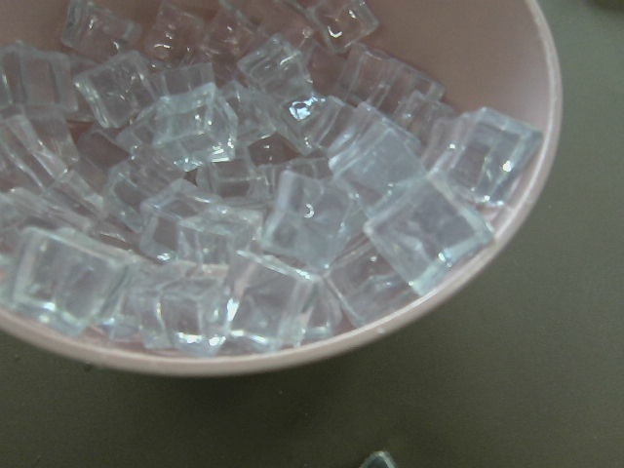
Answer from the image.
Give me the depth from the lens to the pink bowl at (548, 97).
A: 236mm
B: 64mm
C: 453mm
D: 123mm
D: 123mm
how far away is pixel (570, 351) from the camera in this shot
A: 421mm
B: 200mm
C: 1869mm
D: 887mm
B: 200mm
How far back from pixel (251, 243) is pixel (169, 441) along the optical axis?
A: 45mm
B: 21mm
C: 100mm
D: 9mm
A: 45mm
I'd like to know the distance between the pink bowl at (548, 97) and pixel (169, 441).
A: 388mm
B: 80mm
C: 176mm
C: 176mm
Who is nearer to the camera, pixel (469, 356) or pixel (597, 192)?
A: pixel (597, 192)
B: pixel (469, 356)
B: pixel (469, 356)
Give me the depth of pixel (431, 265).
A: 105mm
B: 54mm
A: 105mm
